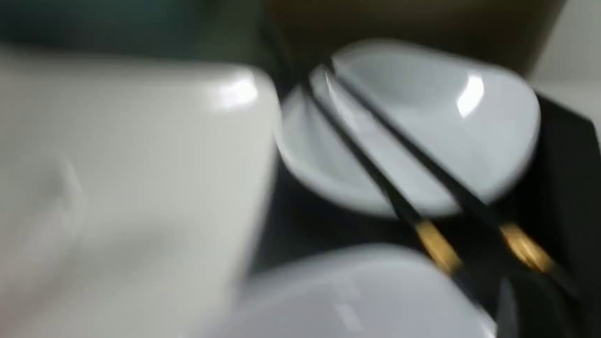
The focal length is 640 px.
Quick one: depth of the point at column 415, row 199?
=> I'd say 10.9 inches.
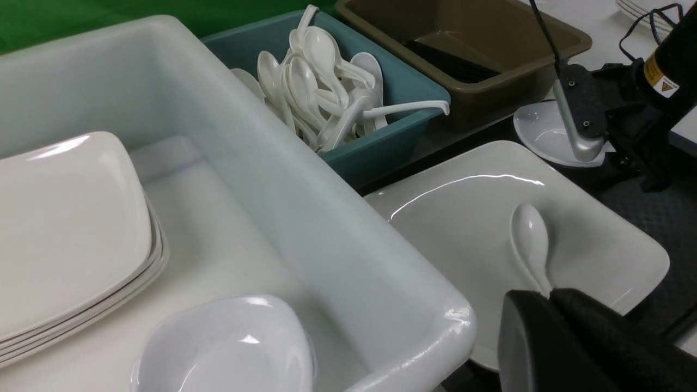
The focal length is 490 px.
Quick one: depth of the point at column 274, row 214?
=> I'd say 18.2 inches.
